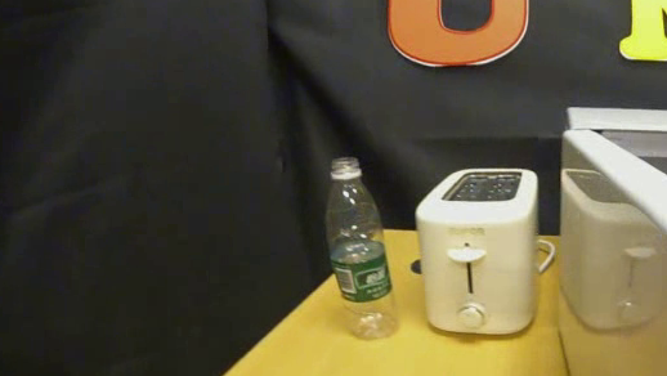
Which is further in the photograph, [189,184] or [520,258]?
[189,184]

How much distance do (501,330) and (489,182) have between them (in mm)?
199

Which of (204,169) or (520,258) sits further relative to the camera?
(204,169)

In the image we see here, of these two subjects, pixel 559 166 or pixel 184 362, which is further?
pixel 184 362

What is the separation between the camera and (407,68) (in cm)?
72.2

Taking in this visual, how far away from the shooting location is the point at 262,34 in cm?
77.6

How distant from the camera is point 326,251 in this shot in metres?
0.893

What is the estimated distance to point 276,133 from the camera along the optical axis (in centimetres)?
82.3

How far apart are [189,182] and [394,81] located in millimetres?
423

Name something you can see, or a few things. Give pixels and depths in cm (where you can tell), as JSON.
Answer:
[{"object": "clear water bottle", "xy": [358, 249]}, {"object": "white toaster", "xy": [477, 249], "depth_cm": 36.4}]

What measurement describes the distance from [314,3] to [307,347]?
0.684 meters

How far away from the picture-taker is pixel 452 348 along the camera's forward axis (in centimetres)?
38.9

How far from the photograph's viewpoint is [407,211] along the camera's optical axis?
779 mm

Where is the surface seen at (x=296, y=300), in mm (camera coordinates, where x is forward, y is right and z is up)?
(881, -94, -270)

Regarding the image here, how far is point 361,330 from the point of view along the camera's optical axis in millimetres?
435

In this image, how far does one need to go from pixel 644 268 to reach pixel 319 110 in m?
0.734

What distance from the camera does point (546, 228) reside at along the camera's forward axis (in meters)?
0.646

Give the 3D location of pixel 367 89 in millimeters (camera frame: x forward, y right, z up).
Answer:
(760, 55, 208)
